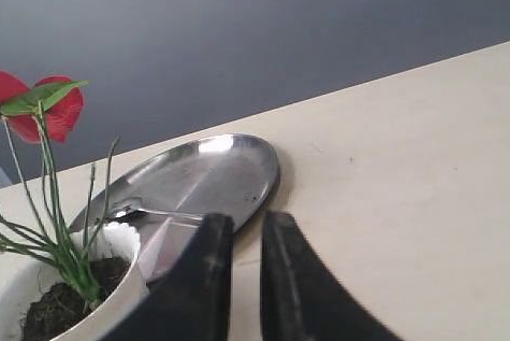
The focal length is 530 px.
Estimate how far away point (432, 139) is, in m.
0.52
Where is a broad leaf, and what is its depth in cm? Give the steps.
Position in the image: (52, 93)
Endpoints: (4, 116), (78, 81)
Size in the image = √((78 - 4)² + (116 - 81)²) = 82 px
Real size ≈ 7.6 cm
Distance = focal length · real size / size in the image = 530 · 7.6 / 82 = 49.1 cm
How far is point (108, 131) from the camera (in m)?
1.22
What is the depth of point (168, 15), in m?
1.03
